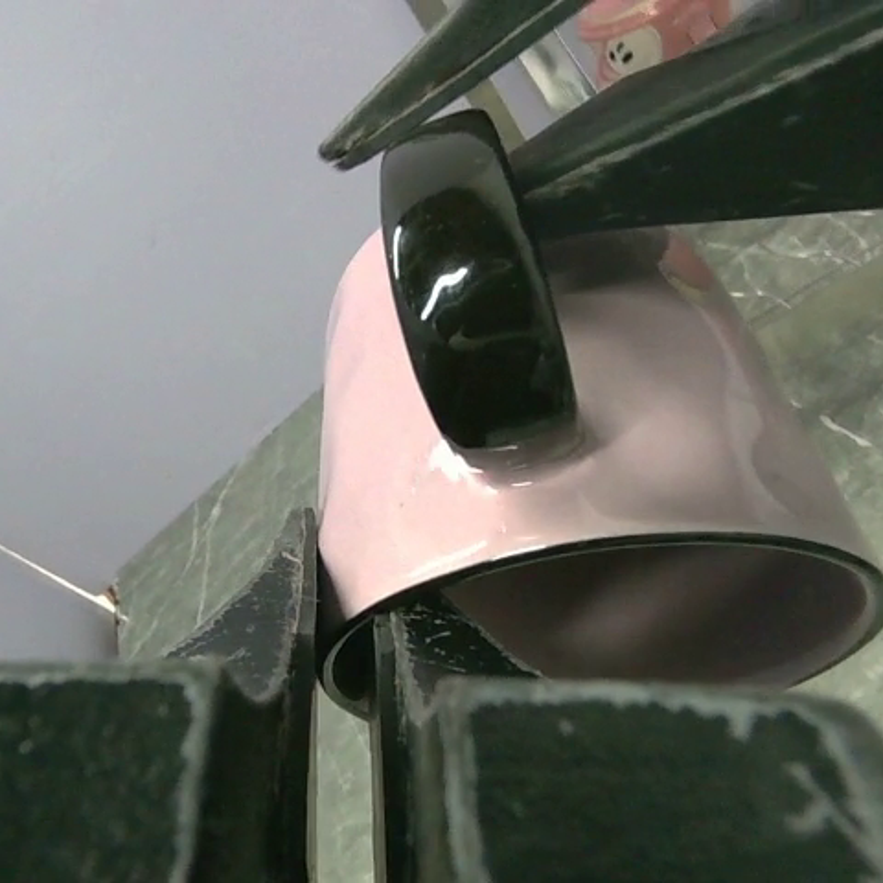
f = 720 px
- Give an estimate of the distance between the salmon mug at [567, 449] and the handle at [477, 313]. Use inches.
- 1 inch
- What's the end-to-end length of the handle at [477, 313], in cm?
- 4 centimetres
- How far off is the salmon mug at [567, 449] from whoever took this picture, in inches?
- 4 inches
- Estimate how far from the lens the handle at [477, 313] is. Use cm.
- 8 centimetres
